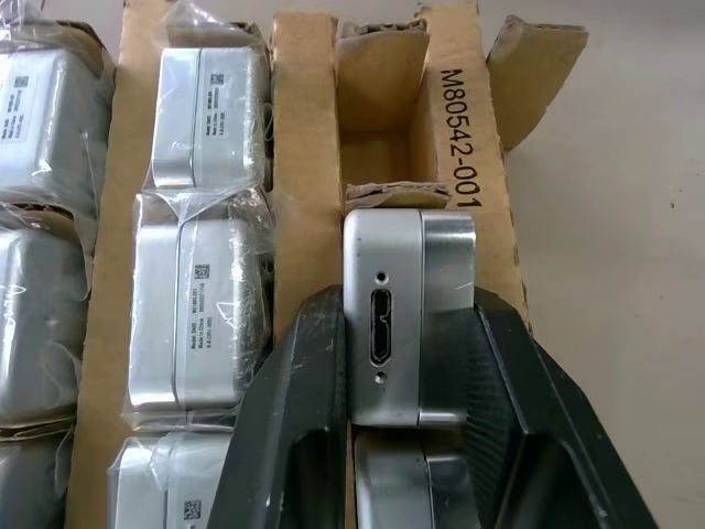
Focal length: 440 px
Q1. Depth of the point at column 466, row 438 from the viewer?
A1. Looks like 0.080 m.

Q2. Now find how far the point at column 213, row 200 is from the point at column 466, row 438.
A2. Looks like 0.073 m.

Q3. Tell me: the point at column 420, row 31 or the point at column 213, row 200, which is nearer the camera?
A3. The point at column 213, row 200.

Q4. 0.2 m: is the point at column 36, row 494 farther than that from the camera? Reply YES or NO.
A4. NO.

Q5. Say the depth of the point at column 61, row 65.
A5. Around 0.108 m.

